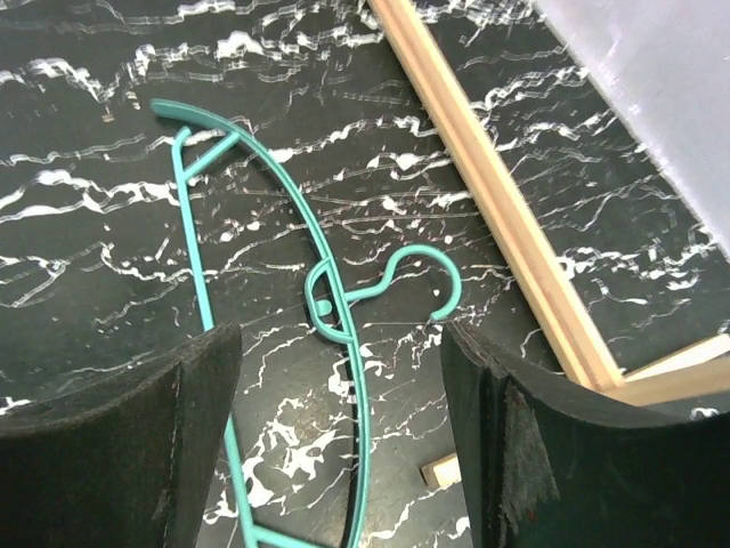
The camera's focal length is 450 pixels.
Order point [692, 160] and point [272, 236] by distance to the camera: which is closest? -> point [272, 236]
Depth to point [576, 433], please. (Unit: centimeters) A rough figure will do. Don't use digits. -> six centimetres
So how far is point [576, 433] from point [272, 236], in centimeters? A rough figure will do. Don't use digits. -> thirty centimetres
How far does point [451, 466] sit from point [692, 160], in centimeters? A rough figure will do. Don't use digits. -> thirty-eight centimetres
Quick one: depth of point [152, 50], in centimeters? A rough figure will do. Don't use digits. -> thirty-eight centimetres
